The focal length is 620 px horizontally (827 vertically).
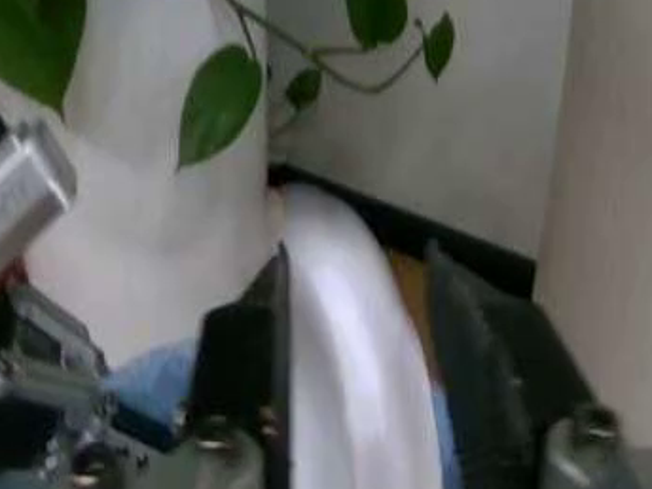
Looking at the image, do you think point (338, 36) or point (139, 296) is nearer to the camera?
point (139, 296)

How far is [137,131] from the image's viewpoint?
0.64 m

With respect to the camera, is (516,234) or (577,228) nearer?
(577,228)

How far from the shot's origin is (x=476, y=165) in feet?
3.08

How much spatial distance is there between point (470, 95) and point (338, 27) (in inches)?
9.46

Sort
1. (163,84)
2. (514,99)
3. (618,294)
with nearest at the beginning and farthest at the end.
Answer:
1. (618,294)
2. (163,84)
3. (514,99)

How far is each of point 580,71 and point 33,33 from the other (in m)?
0.43

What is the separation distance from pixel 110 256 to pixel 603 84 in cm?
53.2

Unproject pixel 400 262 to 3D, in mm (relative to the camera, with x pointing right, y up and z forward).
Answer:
(123, -24, 1022)

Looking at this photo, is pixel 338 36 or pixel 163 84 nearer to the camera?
pixel 163 84

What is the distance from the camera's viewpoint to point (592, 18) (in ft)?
1.25

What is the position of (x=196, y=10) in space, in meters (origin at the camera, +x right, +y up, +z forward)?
(-0.133, 0.178, 0.630)

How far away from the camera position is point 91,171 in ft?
2.13

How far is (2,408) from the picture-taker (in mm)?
272

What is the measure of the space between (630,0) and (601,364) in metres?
0.16

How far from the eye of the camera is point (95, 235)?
68.5cm

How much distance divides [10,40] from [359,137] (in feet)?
2.06

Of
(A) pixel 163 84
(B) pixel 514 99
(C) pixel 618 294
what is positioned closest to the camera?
(C) pixel 618 294

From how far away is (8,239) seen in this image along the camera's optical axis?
0.27 metres

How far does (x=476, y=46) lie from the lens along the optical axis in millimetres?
889

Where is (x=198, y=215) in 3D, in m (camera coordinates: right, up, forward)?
(-0.151, 0.025, 0.715)

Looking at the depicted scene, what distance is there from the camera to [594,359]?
0.38 m

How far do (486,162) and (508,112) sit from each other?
2.59 inches
